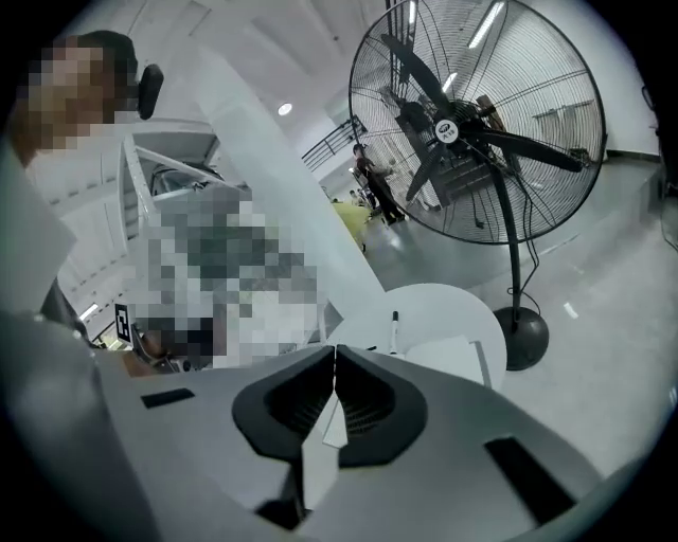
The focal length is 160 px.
The notebook at <453, 359> lies at roughly 233 mm from the camera.
Of the spot at <442, 365> and the spot at <336, 289>, the one in front from the camera's view is the spot at <442, 365>.
The spot at <435, 179> has a depth from the camera of 450 mm.
The depth of the spot at <343, 292> is 806 mm.
The camera depth at the spot at <398, 314> is 437 mm.
The z-distance from the camera to the spot at <447, 172> is 404 mm.
The distance from the camera to the spot at <354, 301> is 817 mm.
